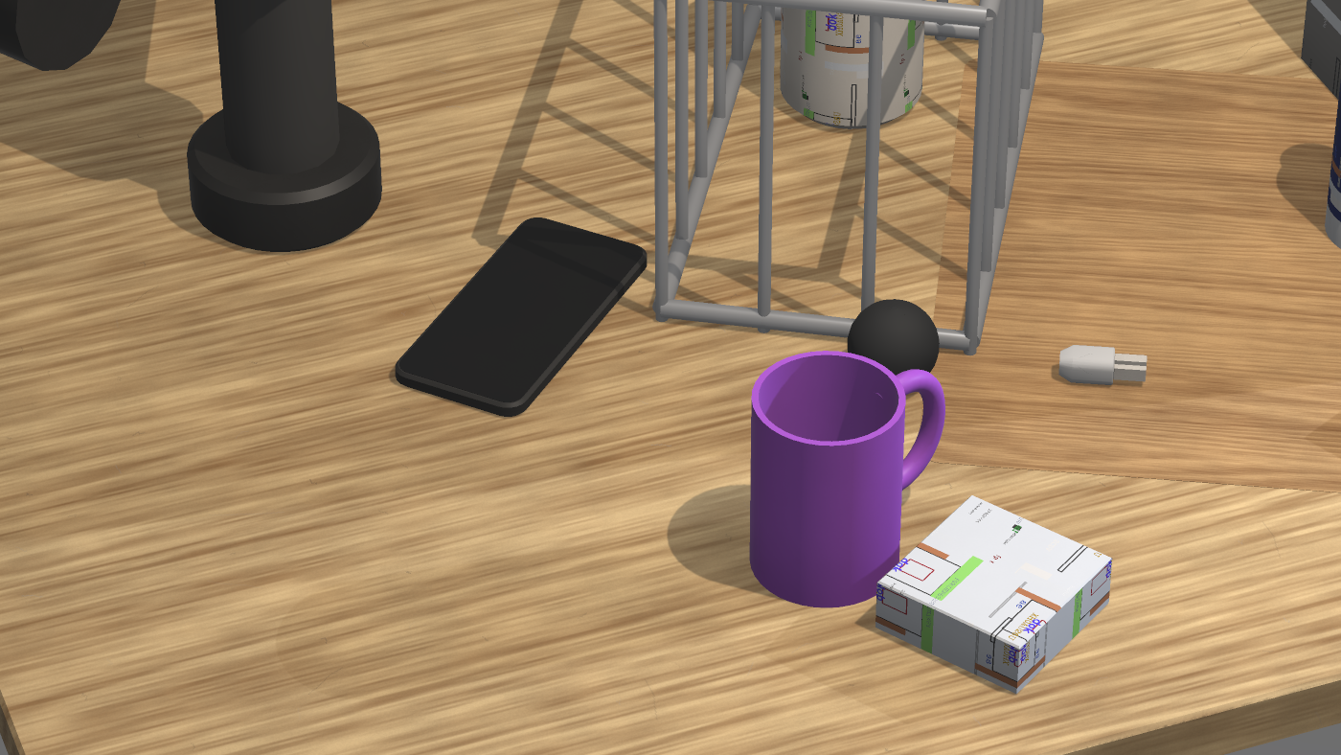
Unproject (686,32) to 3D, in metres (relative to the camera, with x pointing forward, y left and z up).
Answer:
(2.014, -0.007, 0.161)

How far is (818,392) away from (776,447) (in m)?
0.06

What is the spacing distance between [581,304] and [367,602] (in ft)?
0.74

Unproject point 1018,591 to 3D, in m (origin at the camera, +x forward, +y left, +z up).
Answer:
(1.854, -0.150, -0.092)

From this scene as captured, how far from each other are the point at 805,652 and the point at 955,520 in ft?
0.30

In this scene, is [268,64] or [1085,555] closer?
[1085,555]

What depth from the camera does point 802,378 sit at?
1.89 meters

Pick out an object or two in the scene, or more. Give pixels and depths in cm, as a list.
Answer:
- plug (1100, 365): 200.3 cm
- mug (833, 473): 184.1 cm

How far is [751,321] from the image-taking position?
204.0cm

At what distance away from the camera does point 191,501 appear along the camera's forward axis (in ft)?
6.39

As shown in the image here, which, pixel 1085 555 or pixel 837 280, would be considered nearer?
pixel 1085 555

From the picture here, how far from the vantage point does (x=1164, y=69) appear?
2.22 meters

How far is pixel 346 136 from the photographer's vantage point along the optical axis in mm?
2114

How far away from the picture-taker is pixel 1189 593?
1894mm

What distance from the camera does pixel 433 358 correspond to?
2016 mm

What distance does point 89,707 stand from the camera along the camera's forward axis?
1837mm

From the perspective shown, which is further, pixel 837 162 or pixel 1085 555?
pixel 837 162

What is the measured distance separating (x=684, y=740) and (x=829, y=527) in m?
0.12
